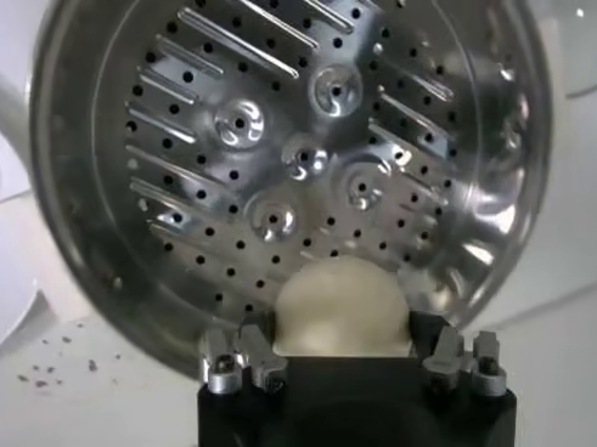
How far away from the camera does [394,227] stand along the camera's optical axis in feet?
1.022

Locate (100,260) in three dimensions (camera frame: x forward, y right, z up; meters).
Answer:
(0.244, -0.117, -0.022)

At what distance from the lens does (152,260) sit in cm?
29.7

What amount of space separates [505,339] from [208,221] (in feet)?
1.404

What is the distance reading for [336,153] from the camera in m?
0.294

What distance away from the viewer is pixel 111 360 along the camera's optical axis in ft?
1.531

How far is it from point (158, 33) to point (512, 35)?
0.219 m

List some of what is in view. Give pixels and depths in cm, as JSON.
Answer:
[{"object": "perforated tray", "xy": [175, 182], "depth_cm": 28.5}]

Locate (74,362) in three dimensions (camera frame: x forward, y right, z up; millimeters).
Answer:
(460, -250, -156)

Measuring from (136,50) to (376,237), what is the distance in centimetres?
21.1

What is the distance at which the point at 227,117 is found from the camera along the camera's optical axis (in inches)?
10.92

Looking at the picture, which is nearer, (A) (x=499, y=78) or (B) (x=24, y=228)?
(B) (x=24, y=228)

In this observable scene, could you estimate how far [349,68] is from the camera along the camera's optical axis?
0.917 feet

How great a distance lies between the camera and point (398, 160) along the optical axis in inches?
11.81

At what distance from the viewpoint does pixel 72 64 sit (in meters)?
0.217

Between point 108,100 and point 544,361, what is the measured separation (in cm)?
51.8

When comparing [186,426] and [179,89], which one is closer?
[179,89]
